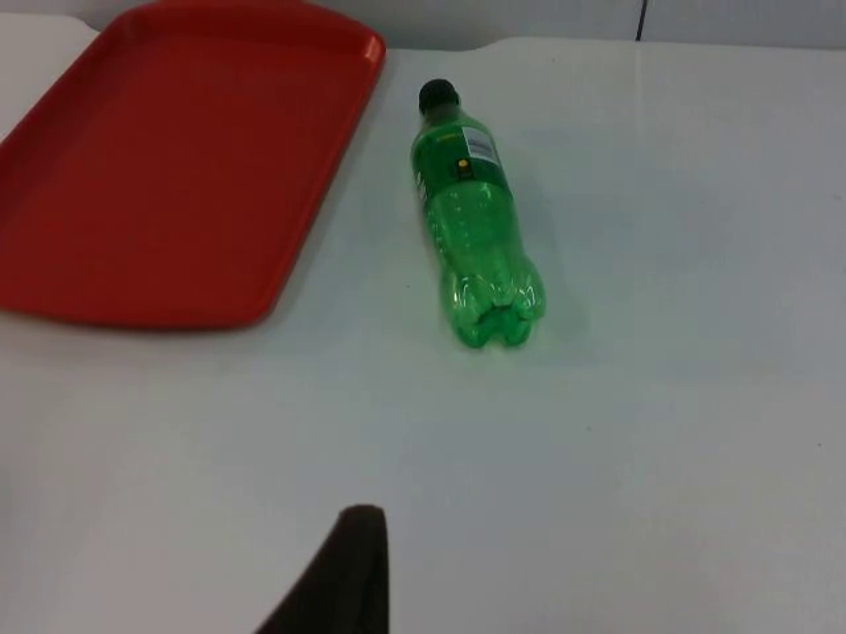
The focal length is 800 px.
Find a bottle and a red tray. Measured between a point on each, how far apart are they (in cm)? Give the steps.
Bottle: pixel (492, 289), depth ≈ 46.5 cm
Red tray: pixel (165, 177), depth ≈ 60.5 cm
Difference in the image plane ≈ 24.9 cm
Depth difference = 60.5 − 46.5 = 14.0 cm
Straight-line distance = √(difference in the image plane² + depth difference²) = √(24.9² + 14.0²) = 28.6 cm
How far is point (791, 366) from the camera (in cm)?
48.0
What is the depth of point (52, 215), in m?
0.580
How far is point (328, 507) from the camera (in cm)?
42.9
